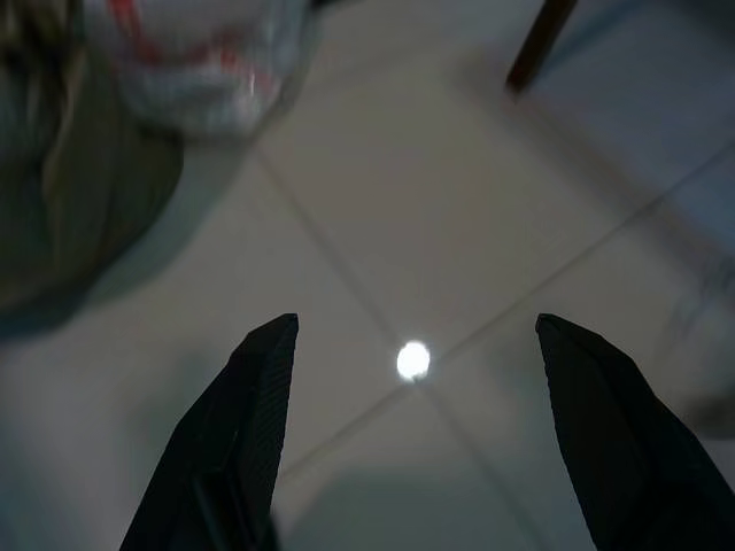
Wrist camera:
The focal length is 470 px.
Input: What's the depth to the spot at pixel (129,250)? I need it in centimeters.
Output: 81.0 cm
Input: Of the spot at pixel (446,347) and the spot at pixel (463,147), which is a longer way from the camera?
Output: The spot at pixel (463,147)
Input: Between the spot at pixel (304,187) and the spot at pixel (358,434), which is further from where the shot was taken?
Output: The spot at pixel (304,187)
